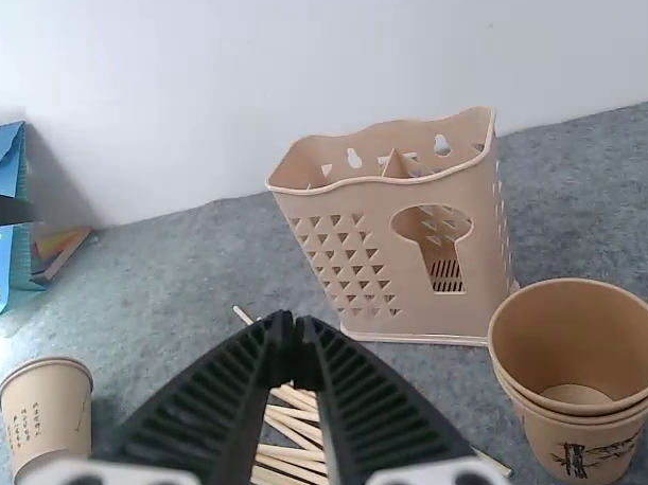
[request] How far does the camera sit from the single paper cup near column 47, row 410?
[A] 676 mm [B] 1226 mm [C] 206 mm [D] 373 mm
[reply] D
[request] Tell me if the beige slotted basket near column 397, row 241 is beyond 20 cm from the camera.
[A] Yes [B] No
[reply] A
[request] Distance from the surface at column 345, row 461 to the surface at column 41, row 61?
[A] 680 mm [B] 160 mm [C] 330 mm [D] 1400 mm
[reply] A
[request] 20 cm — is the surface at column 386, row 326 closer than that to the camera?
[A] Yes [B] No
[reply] B
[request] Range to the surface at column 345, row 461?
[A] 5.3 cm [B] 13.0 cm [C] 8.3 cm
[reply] C
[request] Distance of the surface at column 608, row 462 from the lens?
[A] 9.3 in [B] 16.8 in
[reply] A
